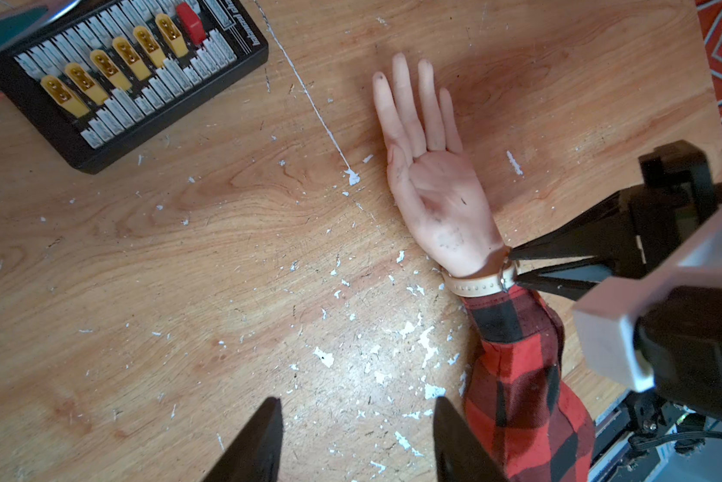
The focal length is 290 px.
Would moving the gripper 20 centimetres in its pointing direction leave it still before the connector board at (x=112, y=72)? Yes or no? no
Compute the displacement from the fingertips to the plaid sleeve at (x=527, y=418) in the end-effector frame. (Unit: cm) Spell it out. fourteen centimetres right; thirteen centimetres down; nine centimetres forward
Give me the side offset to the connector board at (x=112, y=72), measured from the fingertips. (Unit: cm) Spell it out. fifteen centimetres left
